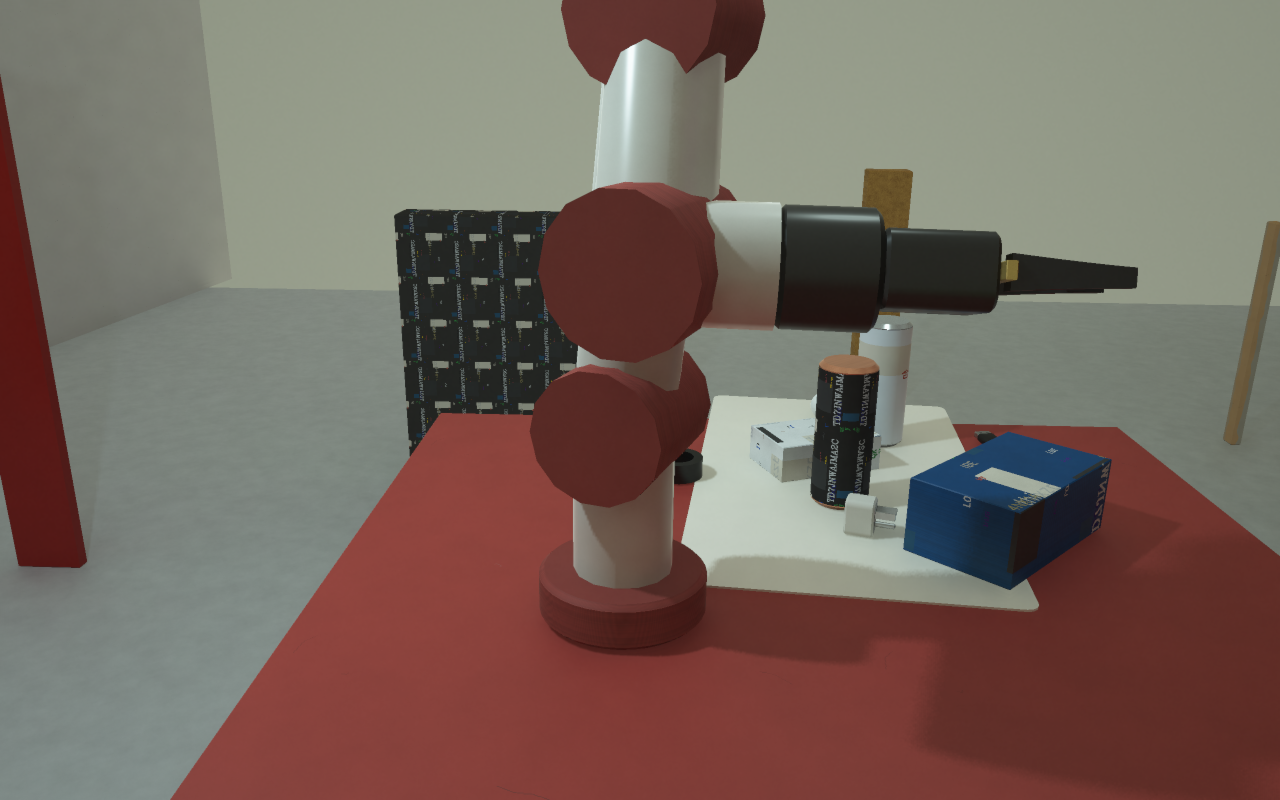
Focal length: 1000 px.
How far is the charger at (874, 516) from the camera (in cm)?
82.4
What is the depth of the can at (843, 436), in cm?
90.3
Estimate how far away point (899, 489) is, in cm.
95.1
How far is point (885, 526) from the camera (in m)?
0.848
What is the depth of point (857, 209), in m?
0.542
